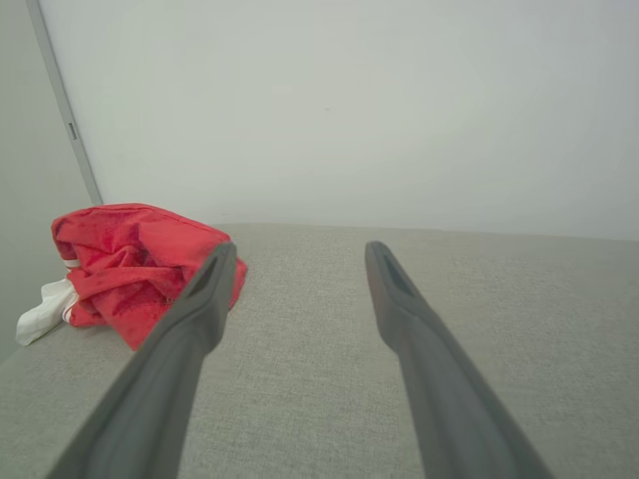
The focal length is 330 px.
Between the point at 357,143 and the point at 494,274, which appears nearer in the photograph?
the point at 494,274

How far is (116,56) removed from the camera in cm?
65.3

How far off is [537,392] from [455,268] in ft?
0.56

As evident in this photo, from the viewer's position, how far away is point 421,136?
0.62 m

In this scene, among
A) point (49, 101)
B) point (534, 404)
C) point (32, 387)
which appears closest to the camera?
point (534, 404)

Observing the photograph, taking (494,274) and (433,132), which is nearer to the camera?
(494,274)

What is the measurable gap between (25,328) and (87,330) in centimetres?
6.5

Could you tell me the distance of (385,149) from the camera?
2.098ft

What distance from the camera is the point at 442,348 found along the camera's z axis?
0.218 feet

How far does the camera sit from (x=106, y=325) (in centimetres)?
34.1

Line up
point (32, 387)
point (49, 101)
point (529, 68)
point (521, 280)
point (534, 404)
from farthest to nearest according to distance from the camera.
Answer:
point (49, 101)
point (529, 68)
point (521, 280)
point (32, 387)
point (534, 404)

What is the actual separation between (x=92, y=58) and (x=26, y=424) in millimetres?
730

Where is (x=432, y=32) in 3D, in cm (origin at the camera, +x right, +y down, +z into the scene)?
(19.3, -35.3, 53.6)

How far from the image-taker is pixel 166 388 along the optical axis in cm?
6.4

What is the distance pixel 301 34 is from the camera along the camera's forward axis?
57.4 cm

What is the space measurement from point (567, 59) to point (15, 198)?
1.06m

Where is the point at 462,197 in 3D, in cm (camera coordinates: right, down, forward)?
(28.8, -8.5, 65.5)

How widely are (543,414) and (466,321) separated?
9.4 cm

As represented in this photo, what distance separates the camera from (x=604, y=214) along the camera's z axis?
24.32 inches

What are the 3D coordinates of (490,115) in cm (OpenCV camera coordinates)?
(30.9, -22.4, 57.7)

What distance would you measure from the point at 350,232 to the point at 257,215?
0.33 metres

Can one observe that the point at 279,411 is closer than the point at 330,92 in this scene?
Yes

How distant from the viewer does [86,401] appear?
25.8 cm
